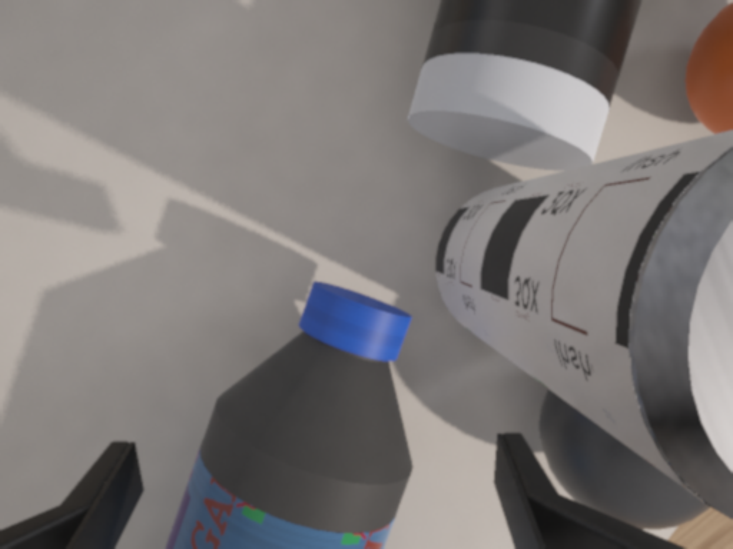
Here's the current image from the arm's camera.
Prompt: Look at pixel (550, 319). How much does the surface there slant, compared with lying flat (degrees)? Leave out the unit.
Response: 90

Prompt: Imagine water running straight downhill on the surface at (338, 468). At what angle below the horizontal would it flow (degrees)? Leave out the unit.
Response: 35

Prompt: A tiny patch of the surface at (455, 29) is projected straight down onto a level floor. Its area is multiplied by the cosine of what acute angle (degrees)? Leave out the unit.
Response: 57

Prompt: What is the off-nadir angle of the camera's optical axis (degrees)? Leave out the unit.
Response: 6

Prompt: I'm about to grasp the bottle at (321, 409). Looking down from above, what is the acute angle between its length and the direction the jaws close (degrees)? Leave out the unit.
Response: 69

